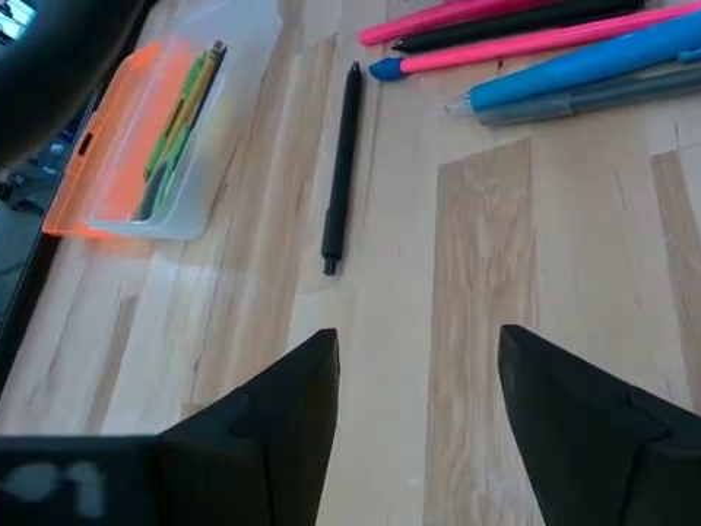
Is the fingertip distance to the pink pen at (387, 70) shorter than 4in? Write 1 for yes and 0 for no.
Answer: 0
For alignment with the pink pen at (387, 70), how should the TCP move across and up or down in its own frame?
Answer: left 0.3in; up 2.7in
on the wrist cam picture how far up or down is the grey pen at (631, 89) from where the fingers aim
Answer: up 2.3in
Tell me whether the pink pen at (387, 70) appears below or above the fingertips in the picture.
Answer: above
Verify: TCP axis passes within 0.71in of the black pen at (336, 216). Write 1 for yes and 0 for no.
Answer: 0
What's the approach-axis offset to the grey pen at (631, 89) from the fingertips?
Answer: roughly 3.9in
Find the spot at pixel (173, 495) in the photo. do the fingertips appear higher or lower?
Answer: higher
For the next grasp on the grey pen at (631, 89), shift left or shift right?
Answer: right
